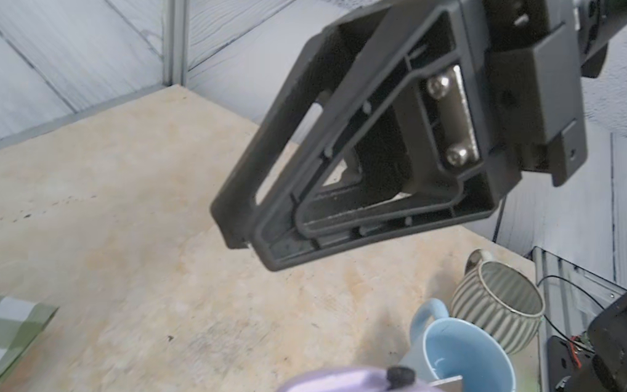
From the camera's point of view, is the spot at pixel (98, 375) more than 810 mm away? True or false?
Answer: false
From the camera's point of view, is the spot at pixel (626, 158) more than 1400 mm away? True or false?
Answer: false
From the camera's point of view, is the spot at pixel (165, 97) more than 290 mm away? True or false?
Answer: true
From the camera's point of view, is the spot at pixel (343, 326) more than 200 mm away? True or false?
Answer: true
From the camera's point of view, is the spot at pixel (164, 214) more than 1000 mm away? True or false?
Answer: false
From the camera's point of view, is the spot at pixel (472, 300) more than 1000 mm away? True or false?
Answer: false
